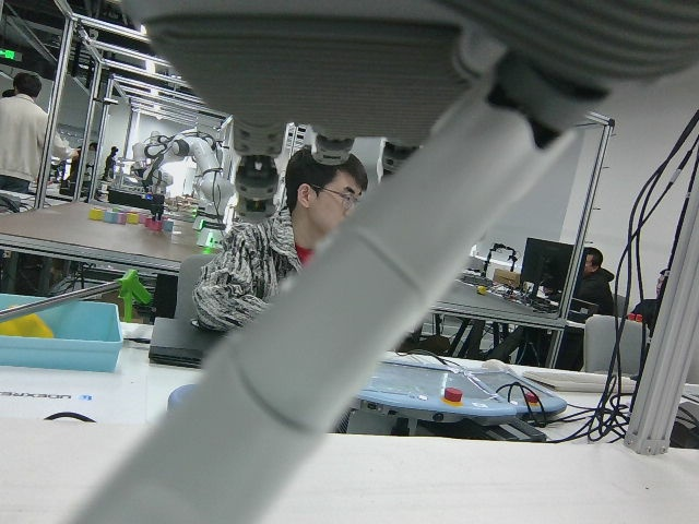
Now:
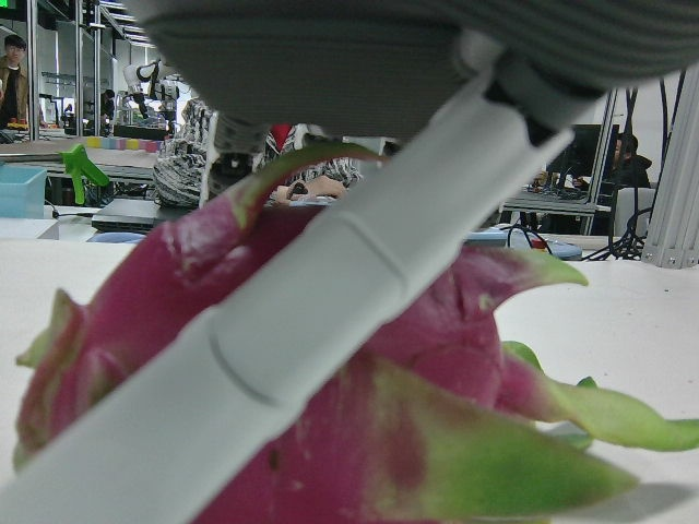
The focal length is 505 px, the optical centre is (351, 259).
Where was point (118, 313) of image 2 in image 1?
out of view
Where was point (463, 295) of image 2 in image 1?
out of view
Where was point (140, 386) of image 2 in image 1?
out of view
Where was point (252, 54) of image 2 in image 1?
on the gripper
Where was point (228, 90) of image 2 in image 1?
on the gripper
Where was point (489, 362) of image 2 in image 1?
out of view
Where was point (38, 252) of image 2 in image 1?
hidden
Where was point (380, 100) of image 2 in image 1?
on the gripper
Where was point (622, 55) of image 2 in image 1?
on the gripper
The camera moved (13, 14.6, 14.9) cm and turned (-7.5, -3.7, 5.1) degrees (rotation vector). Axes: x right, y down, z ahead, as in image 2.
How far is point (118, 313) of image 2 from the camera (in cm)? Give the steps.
Match in image 1: out of view, so can't triangulate
Estimated depth ≈ 9.4 cm
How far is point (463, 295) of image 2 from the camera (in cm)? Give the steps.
Match in image 1: out of view, so can't triangulate
Estimated depth ≈ 9.9 cm
